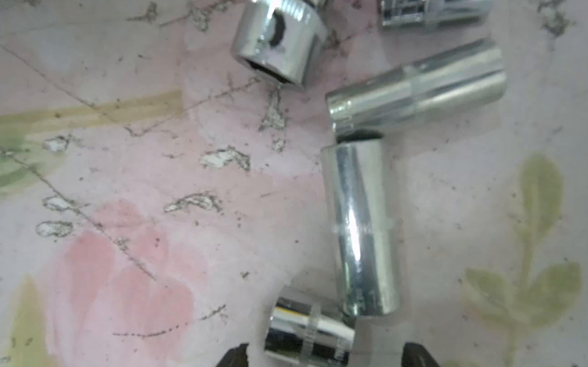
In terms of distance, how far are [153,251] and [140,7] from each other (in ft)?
0.262

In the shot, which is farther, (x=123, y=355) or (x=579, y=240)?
(x=123, y=355)

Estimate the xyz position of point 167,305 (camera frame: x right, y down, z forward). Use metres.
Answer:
(-0.046, 0.042, 0.117)

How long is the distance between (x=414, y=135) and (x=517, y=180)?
35 mm

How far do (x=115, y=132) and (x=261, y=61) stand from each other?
6.8 cm

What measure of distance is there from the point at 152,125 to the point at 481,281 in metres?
0.123

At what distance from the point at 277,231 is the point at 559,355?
0.100 metres

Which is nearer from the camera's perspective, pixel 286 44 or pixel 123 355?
pixel 286 44

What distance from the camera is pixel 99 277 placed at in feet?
0.400

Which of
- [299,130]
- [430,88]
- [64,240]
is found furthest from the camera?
[64,240]

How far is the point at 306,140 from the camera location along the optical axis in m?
0.102

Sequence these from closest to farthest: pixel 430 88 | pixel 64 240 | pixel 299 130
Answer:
pixel 430 88
pixel 299 130
pixel 64 240

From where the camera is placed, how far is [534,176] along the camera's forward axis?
88 millimetres

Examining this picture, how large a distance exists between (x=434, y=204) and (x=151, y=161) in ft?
0.325

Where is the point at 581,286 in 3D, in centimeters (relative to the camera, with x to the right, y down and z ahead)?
(9.1, 3.0, 8.7)

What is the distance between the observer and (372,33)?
96mm

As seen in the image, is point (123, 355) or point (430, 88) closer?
point (430, 88)

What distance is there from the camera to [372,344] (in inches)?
4.02

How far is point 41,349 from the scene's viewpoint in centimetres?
13.0

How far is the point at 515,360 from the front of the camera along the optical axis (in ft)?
0.303

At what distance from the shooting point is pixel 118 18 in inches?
4.46

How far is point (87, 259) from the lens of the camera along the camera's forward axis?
0.402ft

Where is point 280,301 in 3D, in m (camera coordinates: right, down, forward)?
(-0.004, 0.034, 0.093)
